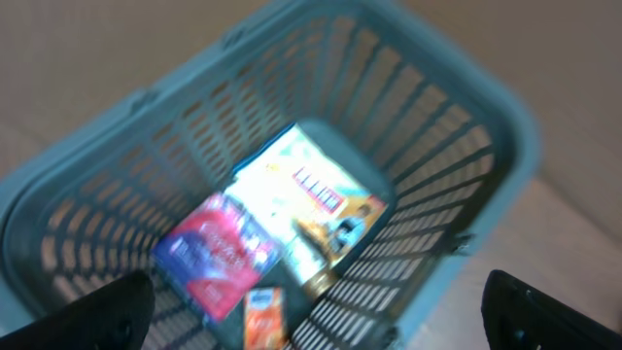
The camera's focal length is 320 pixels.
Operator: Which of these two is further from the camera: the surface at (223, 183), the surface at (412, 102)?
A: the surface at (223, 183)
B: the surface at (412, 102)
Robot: A
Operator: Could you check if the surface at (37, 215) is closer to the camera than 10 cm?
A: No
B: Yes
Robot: A
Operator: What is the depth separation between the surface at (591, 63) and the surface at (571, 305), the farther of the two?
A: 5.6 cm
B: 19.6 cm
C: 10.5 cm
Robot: C
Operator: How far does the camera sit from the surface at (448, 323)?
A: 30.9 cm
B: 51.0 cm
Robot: B
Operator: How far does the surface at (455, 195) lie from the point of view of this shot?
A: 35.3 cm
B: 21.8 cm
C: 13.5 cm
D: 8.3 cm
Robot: A
